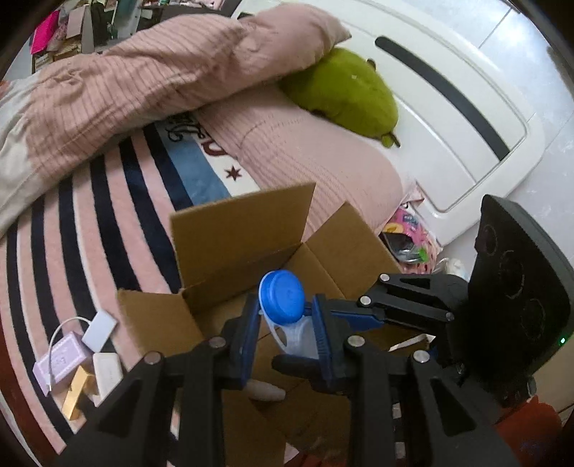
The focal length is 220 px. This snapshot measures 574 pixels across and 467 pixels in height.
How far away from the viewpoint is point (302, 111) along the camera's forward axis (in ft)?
1.630

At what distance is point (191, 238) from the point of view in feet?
0.447

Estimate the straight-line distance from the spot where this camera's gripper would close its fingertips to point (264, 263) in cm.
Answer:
9.6

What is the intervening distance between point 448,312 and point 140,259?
12.99 inches

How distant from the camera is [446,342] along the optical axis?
0.325ft

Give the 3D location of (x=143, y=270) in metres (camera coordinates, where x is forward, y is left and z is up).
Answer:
(0.242, 0.185, -0.036)

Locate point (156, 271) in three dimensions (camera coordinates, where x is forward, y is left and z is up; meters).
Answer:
(0.251, 0.168, -0.037)

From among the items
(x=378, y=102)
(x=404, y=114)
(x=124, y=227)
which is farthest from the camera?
(x=404, y=114)

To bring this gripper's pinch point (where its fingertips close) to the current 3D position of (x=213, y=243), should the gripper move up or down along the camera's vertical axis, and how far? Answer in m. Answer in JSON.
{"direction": "up", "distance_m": 0.034}

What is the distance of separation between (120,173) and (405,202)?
26.82 inches

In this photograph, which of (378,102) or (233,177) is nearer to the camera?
(233,177)

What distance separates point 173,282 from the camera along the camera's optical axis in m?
0.254

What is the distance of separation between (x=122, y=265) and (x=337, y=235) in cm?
26.8

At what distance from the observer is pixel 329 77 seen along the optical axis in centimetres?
41.7

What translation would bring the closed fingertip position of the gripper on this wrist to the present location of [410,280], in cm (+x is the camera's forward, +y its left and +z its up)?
(1.0, -9.2, 0.8)

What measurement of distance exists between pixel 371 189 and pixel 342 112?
0.780 ft

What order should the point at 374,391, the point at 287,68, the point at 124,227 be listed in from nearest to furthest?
the point at 374,391, the point at 124,227, the point at 287,68

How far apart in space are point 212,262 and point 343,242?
4.68 inches

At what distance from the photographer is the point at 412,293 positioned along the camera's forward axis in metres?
0.131

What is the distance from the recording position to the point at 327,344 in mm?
78

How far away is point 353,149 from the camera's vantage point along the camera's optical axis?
43.4 cm

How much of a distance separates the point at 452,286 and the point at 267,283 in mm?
134

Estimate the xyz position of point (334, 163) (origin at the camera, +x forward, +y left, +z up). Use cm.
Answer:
(38.1, -9.0, 14.6)

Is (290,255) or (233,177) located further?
(233,177)

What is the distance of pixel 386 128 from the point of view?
469 mm

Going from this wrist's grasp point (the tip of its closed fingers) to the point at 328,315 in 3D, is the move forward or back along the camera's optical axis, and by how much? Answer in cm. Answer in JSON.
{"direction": "back", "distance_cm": 3.6}

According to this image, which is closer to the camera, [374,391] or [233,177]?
[374,391]
